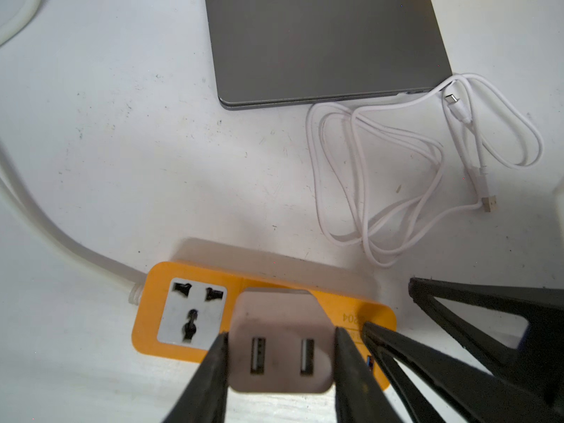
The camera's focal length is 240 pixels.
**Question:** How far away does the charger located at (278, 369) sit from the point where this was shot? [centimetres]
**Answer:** 8.3 centimetres

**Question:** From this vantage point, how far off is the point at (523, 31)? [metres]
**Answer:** 0.257 metres

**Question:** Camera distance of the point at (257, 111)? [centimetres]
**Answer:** 19.6 centimetres

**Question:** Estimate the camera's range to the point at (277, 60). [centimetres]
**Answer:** 19.4 centimetres

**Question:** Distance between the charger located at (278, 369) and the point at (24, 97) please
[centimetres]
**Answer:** 24.8 centimetres

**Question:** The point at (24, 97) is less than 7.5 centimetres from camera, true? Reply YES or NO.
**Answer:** NO

